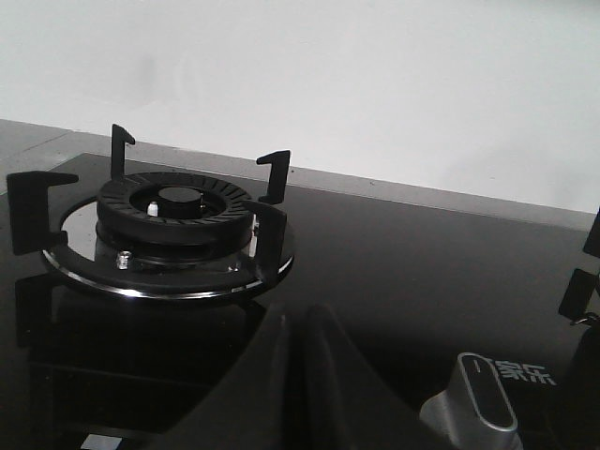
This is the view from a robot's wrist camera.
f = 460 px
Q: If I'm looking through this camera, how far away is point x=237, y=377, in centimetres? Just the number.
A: 7.9
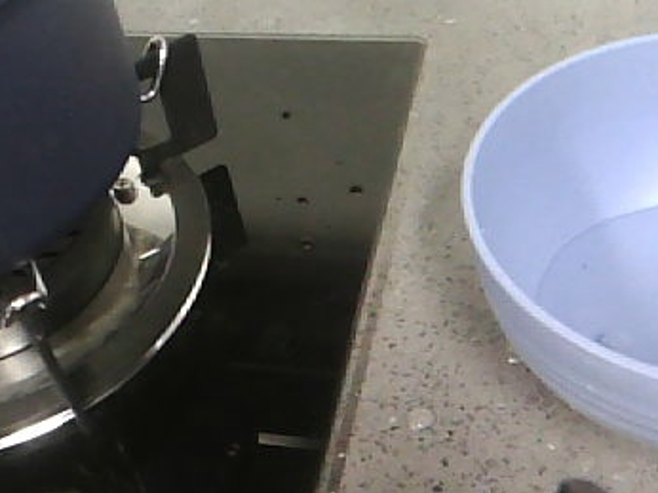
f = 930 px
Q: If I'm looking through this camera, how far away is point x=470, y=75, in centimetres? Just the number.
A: 43.8
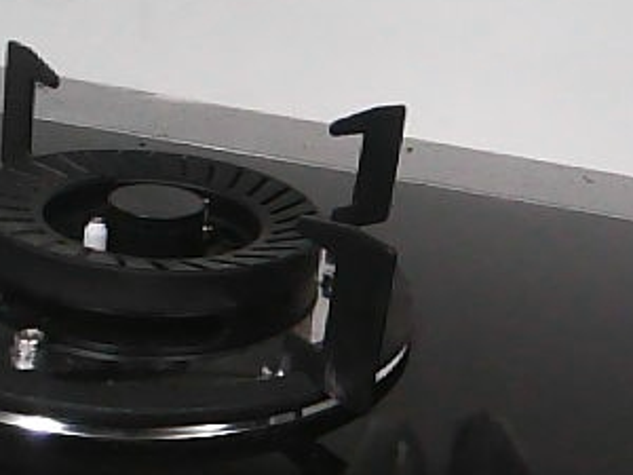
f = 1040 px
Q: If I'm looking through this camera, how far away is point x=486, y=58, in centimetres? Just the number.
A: 56.7
